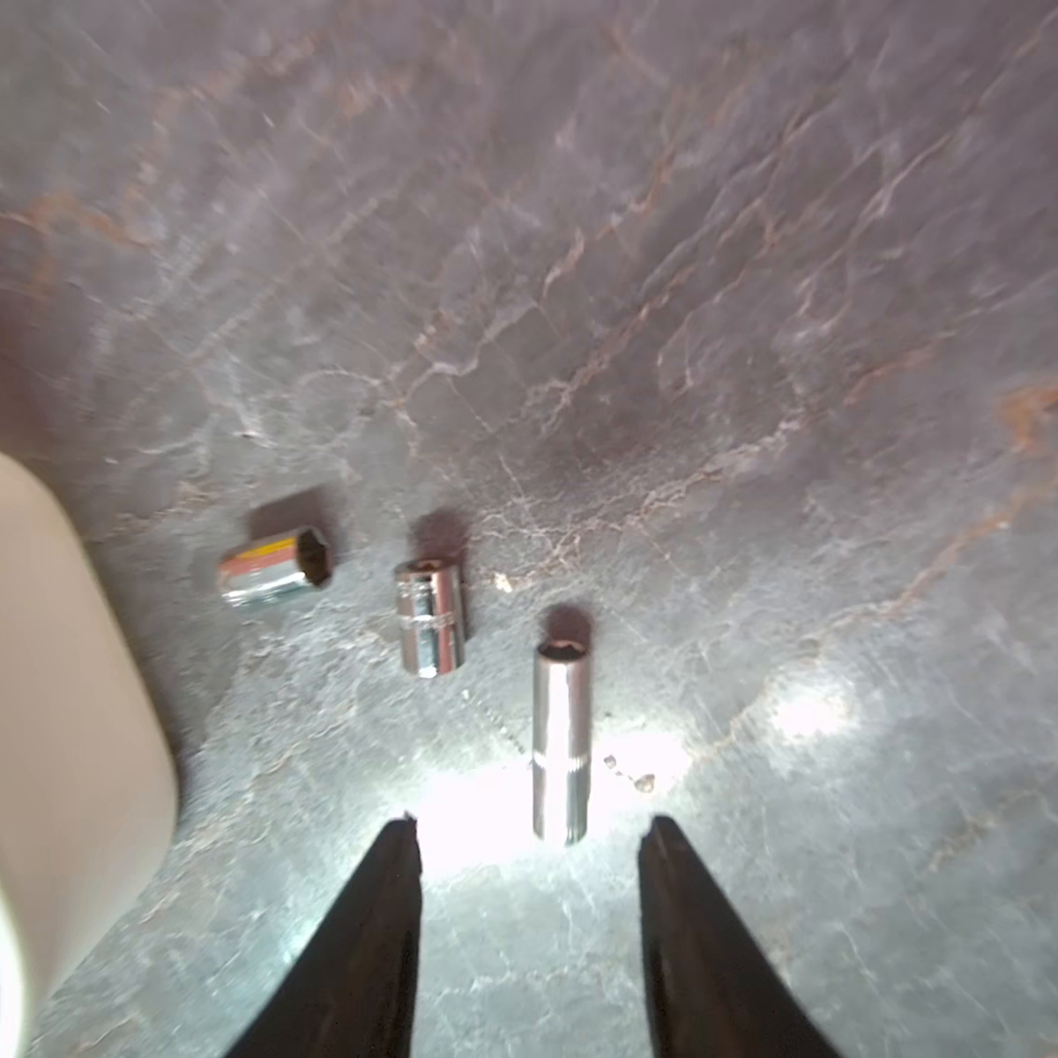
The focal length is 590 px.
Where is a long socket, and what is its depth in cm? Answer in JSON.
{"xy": [561, 741], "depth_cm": 15.1}
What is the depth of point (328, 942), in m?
0.069
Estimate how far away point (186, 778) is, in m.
0.189
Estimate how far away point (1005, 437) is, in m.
0.135
